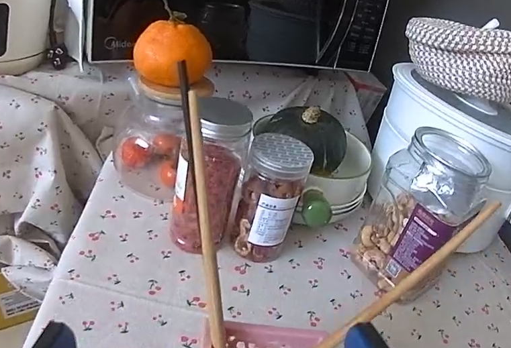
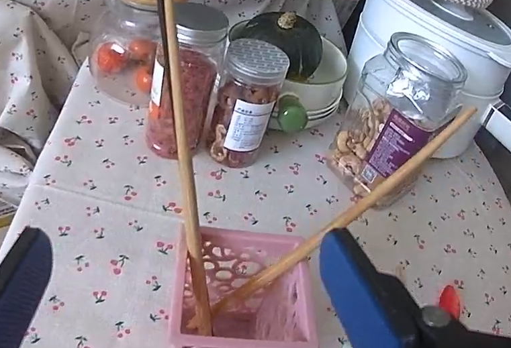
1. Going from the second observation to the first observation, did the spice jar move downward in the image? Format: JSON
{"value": "yes"}
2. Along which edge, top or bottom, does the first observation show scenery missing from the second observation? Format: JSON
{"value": "top"}
